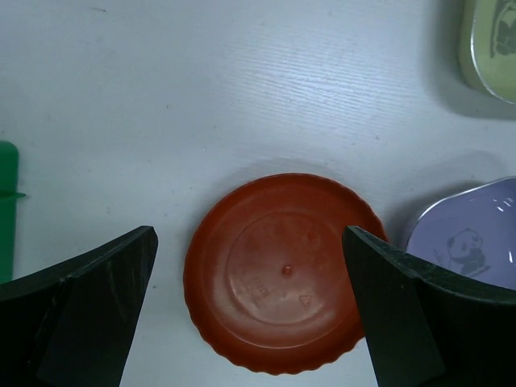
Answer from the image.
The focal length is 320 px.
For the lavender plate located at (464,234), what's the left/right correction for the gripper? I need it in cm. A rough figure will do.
Right by 19 cm
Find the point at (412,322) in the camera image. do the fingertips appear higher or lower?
Higher
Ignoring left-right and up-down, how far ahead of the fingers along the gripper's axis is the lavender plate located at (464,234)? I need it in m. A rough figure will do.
0.07 m
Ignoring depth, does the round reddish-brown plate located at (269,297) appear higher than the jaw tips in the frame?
No
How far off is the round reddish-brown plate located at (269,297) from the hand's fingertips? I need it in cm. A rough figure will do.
15 cm
